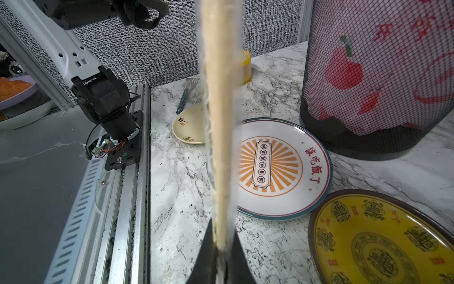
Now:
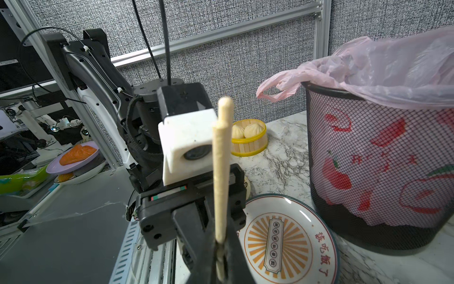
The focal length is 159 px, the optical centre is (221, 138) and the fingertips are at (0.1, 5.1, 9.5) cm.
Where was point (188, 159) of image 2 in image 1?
out of view
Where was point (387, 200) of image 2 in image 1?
[400, 92]
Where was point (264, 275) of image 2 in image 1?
[252, 191]
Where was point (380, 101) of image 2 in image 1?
out of view
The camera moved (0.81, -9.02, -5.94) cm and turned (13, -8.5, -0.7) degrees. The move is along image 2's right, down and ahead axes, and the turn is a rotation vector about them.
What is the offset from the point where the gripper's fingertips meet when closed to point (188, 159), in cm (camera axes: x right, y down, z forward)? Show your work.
Match in image 1: out of view, so can't triangulate
Estimated depth ≈ 9.5 cm
Right of the camera = (x - centre x) · depth / focal length = (188 - 221) · 9.5 / 159 = -2.0 cm
Down from the camera = (y - centre y) · depth / focal length = (159 - 138) · 9.5 / 159 = 1.3 cm
Offset = (right, down, depth) - fingertips = (-2.0, 1.3, 9.5) - (0.1, 5.1, 9.5) = (-2.1, -3.8, 0.0) cm
Between the fingers? no
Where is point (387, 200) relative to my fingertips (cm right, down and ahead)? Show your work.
Match in image 1: (400, 92)
Lens distortion: small, but non-square pixels can throw off triangulation
Estimated depth ≈ 22.1 cm
Right of the camera ≈ 23.2 cm
Down from the camera ≈ 8.1 cm
Offset = (right, down, depth) - fingertips = (23.2, 8.1, 22.1) - (0.1, 5.1, 9.5) = (23.1, 3.0, 12.6) cm
Between the fingers? no
